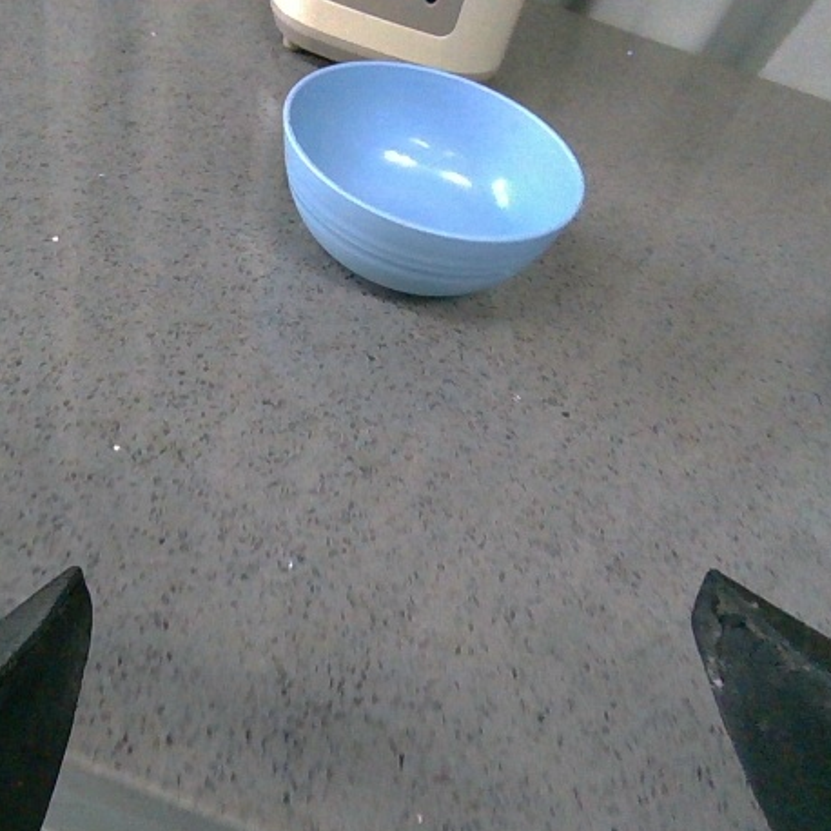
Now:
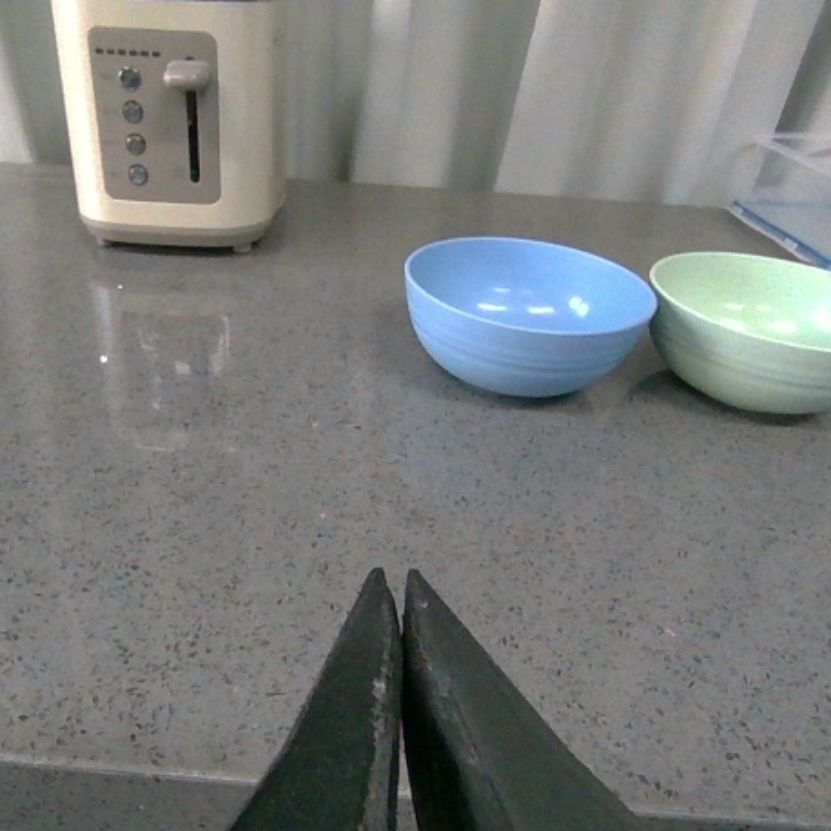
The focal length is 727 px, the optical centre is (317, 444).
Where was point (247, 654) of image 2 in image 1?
[416, 718]
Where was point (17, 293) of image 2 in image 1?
[185, 97]
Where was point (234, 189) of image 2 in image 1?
[479, 21]
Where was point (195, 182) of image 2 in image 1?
[429, 3]
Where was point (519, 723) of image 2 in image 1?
on the gripper
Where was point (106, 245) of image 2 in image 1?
[291, 50]
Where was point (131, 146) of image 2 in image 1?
out of view
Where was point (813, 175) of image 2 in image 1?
out of view
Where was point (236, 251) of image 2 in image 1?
hidden
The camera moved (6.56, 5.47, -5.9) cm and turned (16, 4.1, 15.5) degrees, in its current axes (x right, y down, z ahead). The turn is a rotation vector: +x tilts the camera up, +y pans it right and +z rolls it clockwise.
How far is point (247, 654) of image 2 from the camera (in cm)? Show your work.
In image 1: (416, 718)
Lens distortion: small
Without the rotation = (416, 718) rotated by (-16, -4.1, -15.5) degrees = (485, 939)
Parallax in y = 939 - 654 = 285 px
Pixels from centre = 939 - 444 = 495 px
Depth = (focal length * move down - pixels from centre * move ahead) / parallax = (727 * 5.47 - 495 * (-5.9)) / 285 = (3976.69 - (-2920.5)) / 285 = 6897.19 / 285 = 24.2 cm
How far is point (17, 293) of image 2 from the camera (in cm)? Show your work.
In image 1: (185, 97)
Lens distortion: small
Without the rotation = (185, 97) rotated by (-16, -4.1, -15.5) degrees = (87, 366)
Parallax in y = 366 - 293 = 73 px
Pixels from centre = 366 - 444 = -78 px
Depth = (focal length * move down - pixels from centre * move ahead) / parallax = (727 * 5.47 - (-78) * (-5.9)) / 73 = (3976.69 - 460.2) / 73 = 3516.49 / 73 = 48.2 cm
